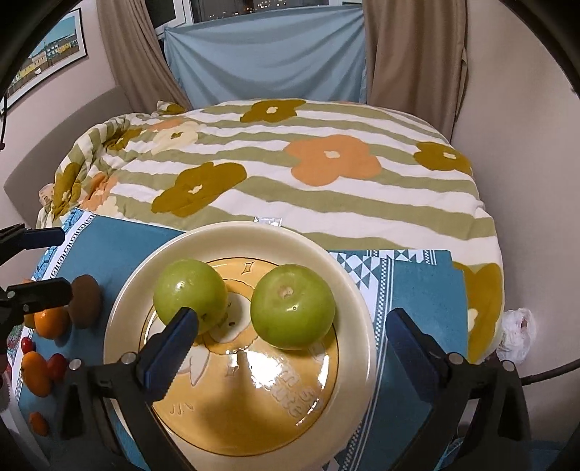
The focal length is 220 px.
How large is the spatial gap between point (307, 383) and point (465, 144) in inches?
45.84

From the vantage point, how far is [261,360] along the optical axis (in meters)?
0.14

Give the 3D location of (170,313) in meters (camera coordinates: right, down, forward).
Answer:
(-0.079, 0.043, 0.127)

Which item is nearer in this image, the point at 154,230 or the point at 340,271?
the point at 340,271

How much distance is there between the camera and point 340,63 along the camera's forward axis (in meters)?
0.92

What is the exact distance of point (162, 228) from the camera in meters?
0.25

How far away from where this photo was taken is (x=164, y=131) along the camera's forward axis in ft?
2.78

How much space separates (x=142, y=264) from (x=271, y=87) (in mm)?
1390

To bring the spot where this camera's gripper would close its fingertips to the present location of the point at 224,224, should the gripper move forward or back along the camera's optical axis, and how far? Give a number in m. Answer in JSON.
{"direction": "forward", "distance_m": 0.052}

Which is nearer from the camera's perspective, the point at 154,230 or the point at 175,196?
the point at 154,230

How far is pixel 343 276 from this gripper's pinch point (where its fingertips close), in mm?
41

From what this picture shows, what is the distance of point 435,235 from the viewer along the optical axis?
404mm

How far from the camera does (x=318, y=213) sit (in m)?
0.49

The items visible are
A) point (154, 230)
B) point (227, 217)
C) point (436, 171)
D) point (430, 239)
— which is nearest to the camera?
point (154, 230)

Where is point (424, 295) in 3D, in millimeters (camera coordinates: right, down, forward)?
(111, 40, 157)

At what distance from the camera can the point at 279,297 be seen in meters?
0.12

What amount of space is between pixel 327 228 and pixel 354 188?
0.15m

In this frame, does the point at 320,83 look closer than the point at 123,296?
No

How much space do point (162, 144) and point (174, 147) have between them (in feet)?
0.33

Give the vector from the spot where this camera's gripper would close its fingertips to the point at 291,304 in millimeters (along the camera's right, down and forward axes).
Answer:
(0, -6, -12)

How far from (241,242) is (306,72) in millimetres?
1320

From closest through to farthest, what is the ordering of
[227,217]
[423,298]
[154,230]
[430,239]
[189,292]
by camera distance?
1. [189,292]
2. [423,298]
3. [154,230]
4. [430,239]
5. [227,217]

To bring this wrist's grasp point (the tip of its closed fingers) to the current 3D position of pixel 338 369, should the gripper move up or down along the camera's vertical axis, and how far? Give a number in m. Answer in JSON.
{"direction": "down", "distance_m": 0.044}

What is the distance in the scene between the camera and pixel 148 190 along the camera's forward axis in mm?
638

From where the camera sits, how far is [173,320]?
0.09 metres

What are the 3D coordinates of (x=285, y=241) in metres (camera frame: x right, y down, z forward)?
(-0.004, -0.005, 0.172)

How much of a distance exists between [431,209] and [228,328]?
0.50 meters
